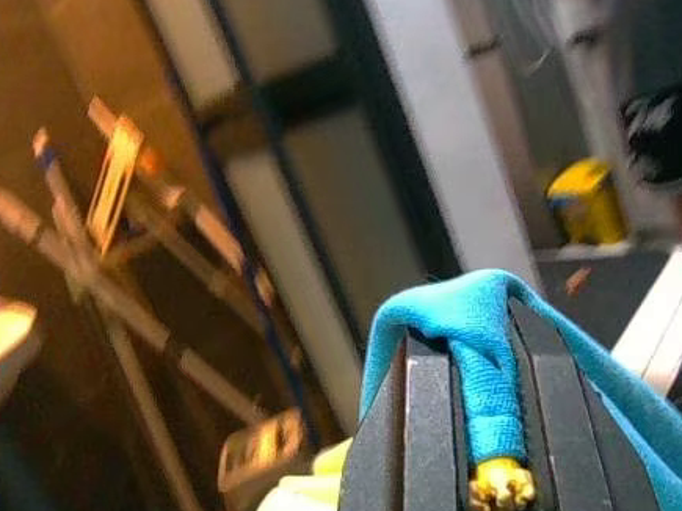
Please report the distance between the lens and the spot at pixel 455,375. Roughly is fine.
0.08 m

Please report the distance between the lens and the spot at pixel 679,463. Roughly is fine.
0.11 m

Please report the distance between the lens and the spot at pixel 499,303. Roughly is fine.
0.09 m

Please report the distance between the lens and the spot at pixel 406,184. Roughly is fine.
0.92 m

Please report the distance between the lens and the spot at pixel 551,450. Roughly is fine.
0.07 m

